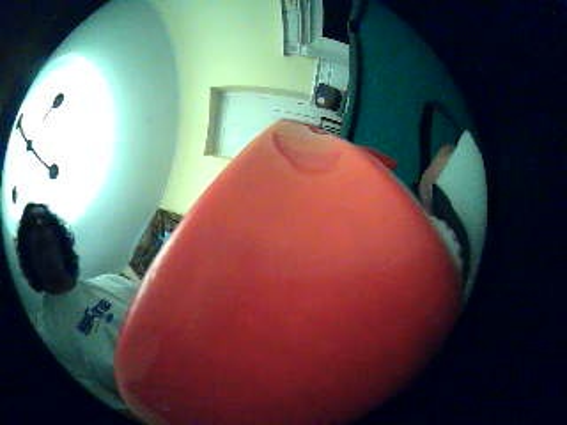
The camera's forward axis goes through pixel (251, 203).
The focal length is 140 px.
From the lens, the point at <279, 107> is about 2.13 metres away.
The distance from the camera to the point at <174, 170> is 3.05 metres.
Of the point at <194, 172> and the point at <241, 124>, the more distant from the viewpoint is the point at <194, 172>.
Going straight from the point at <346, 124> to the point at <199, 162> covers 2.82 metres.
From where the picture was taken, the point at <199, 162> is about 2.78 metres away.
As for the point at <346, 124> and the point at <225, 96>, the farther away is the point at <225, 96>.
